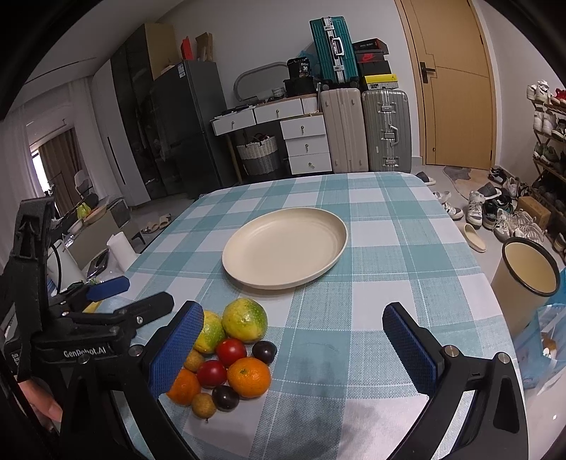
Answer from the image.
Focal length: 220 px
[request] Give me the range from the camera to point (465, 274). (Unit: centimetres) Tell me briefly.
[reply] Looks like 23.8 cm.
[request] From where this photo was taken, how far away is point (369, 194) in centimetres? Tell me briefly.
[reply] About 48.2 cm.
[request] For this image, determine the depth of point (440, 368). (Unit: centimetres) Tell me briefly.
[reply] Estimated at 5.5 cm.
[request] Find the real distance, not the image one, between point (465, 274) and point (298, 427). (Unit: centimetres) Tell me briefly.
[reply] Looks like 28.8 cm.
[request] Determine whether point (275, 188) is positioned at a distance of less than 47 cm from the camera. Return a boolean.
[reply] false
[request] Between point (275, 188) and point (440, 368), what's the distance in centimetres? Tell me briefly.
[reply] I get 62.2 cm.
